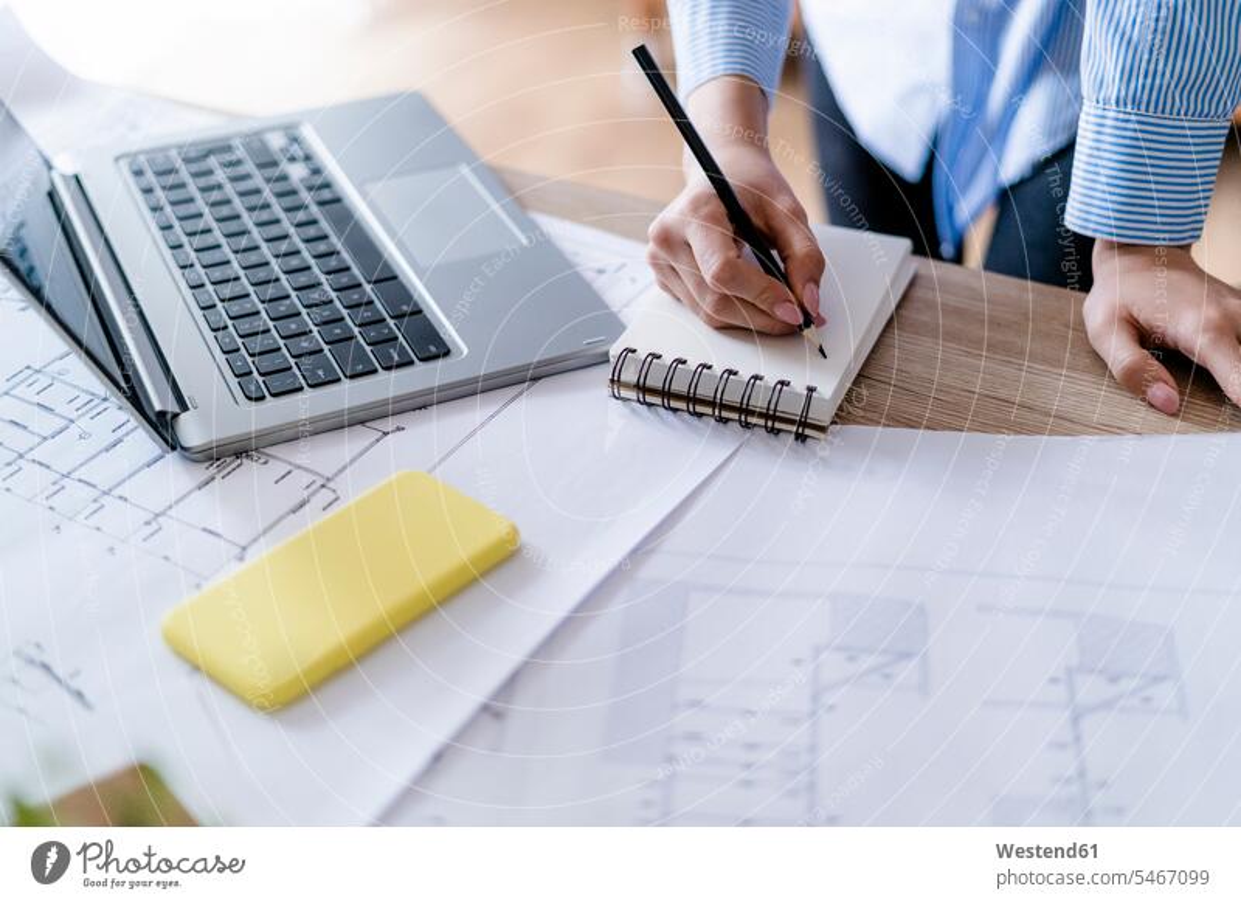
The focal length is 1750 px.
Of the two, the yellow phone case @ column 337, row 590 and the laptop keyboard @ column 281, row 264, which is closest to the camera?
the yellow phone case
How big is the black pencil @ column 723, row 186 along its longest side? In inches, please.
6.8 in
